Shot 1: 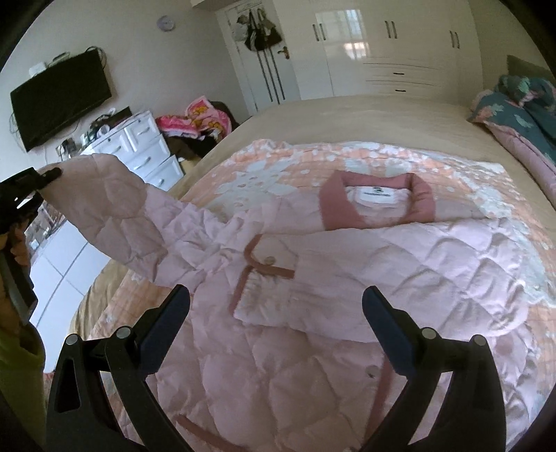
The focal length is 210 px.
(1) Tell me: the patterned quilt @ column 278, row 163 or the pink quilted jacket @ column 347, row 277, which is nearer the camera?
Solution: pink quilted jacket
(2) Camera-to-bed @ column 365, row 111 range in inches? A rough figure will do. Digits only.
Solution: 36
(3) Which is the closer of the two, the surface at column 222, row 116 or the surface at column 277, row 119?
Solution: surface at column 277, row 119
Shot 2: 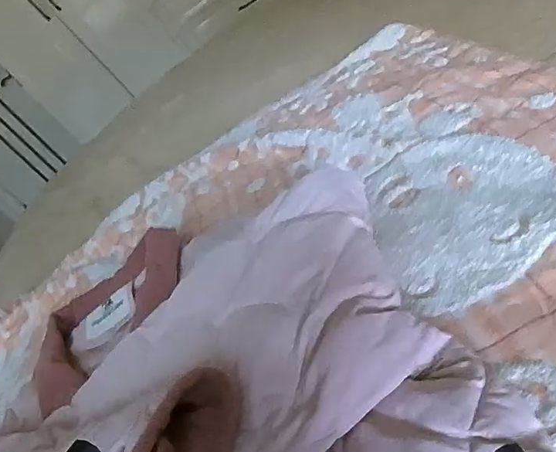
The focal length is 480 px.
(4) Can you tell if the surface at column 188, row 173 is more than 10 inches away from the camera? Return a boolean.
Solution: true
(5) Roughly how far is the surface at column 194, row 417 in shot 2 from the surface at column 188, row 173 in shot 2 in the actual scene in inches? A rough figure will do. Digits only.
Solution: 18
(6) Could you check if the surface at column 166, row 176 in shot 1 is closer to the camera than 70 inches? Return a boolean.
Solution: true
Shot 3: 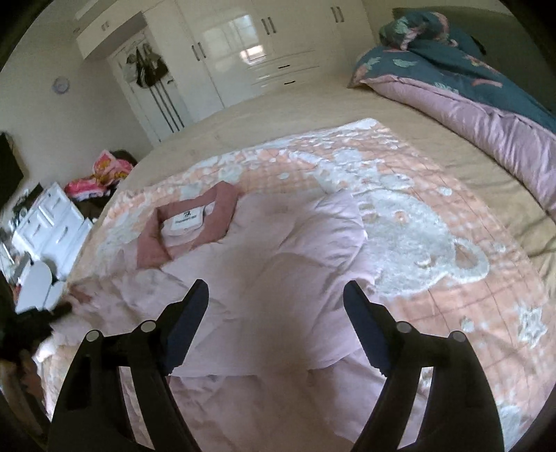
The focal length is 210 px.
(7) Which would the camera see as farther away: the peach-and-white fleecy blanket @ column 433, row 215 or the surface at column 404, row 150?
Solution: surface at column 404, row 150
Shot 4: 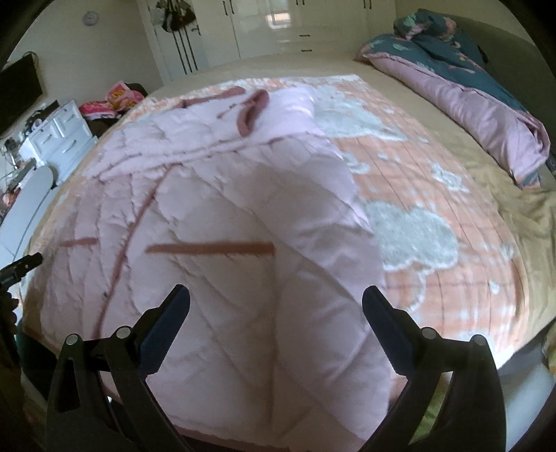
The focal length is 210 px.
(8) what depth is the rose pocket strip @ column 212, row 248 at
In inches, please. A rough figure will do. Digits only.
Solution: 7
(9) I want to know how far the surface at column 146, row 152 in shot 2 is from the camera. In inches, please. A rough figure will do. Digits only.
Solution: 38
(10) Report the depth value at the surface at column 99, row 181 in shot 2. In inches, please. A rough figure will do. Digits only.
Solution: 41
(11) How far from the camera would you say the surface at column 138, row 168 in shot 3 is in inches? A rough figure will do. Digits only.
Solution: 41
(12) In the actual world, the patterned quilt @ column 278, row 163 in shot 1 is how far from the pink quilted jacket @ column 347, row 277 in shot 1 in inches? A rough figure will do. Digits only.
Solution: 18
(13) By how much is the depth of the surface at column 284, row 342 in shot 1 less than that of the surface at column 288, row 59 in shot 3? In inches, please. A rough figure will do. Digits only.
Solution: 62
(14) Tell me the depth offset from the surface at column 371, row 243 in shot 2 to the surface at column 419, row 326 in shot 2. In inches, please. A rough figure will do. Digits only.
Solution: -2
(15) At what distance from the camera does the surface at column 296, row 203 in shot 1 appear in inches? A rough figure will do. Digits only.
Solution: 16
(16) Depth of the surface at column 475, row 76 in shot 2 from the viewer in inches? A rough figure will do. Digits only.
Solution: 17
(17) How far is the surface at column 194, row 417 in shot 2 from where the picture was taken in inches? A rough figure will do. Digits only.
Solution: 9
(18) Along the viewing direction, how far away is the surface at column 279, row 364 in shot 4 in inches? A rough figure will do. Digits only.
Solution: 5
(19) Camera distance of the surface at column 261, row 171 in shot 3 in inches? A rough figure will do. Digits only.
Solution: 19
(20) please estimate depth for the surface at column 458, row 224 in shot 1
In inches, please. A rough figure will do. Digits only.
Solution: 9
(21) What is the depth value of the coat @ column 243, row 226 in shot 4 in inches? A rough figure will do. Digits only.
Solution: 8
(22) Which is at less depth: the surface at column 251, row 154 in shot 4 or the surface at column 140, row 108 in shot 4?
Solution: surface at column 251, row 154 in shot 4
